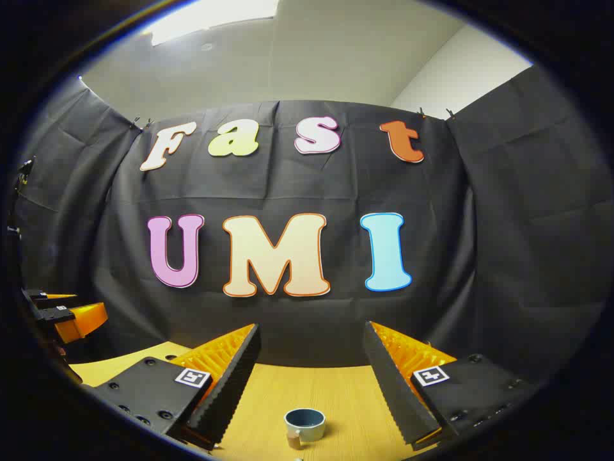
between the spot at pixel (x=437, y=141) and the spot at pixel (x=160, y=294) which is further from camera spot at pixel (x=437, y=141)
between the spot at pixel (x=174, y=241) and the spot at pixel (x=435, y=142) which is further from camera spot at pixel (x=435, y=142)
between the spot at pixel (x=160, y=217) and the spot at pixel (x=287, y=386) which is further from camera spot at pixel (x=160, y=217)
